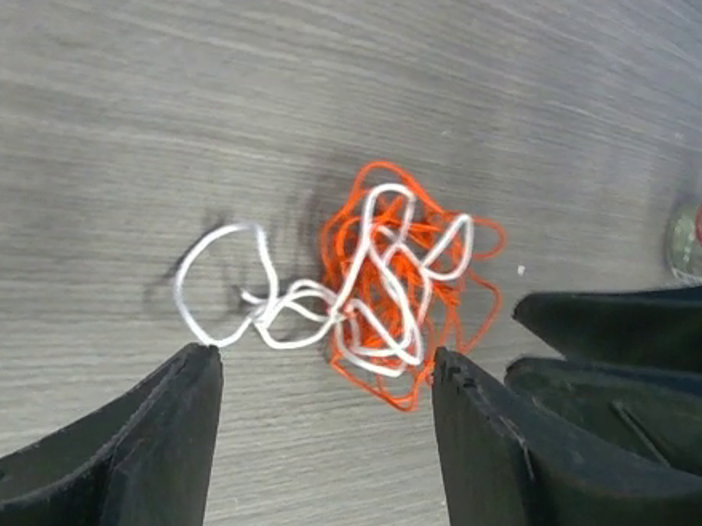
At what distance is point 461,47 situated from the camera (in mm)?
291

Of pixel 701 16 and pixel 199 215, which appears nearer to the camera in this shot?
pixel 199 215

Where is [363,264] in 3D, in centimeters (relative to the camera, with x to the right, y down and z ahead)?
(0.5, 0.1, 25.1)

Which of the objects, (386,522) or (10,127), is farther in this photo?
(386,522)

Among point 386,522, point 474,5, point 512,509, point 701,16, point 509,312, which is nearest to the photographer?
point 512,509

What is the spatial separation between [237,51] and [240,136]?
0.030 metres

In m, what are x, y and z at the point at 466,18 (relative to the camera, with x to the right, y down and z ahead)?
(0.052, -0.111, 0.290)

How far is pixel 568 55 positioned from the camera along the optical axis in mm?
339

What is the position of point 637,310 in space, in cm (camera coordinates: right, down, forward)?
(11.5, 1.9, 25.3)

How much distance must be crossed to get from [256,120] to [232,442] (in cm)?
12.7

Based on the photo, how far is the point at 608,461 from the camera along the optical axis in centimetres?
8.1

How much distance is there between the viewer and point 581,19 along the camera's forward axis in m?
0.340

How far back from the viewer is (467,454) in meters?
0.103

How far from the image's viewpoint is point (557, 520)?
64 mm

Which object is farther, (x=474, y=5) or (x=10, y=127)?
(x=474, y=5)

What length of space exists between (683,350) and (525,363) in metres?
0.081

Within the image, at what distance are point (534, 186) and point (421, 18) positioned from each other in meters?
0.115

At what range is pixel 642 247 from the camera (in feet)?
1.377

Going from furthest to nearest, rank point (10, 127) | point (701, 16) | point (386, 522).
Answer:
point (701, 16)
point (386, 522)
point (10, 127)

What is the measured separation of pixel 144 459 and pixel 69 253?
139 millimetres

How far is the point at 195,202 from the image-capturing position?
0.739 feet

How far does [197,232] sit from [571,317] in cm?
15.5

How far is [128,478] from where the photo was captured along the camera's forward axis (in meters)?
0.076
